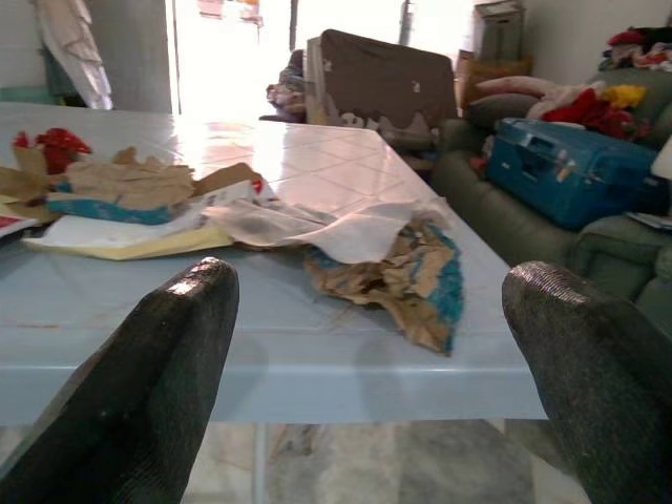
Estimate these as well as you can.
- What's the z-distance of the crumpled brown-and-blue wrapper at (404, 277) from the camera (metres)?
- Around 0.265 metres.
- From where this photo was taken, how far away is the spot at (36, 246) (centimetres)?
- That's 30.9 centimetres.
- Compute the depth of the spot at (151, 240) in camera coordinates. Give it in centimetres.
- Somewhere near 31.6 centimetres.
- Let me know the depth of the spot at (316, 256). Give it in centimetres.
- Roughly 30.4 centimetres from the viewpoint.
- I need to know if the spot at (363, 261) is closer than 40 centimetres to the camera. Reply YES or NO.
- YES.
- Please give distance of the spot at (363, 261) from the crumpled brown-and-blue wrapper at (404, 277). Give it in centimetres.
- I'd say 3.1 centimetres.
